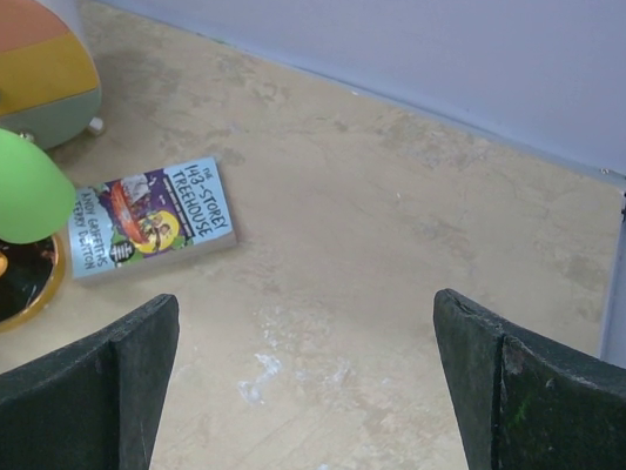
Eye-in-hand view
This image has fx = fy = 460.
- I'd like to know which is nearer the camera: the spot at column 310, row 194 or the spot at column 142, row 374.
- The spot at column 142, row 374.
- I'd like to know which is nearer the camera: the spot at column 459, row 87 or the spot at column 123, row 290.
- The spot at column 123, row 290.
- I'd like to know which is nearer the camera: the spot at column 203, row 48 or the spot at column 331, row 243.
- The spot at column 331, row 243.
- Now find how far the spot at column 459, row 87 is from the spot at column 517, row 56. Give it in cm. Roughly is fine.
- Approximately 9 centimeters.
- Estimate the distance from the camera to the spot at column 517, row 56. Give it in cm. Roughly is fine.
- Approximately 59 centimeters.
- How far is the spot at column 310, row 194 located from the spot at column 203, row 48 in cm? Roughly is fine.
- Approximately 32 centimeters.
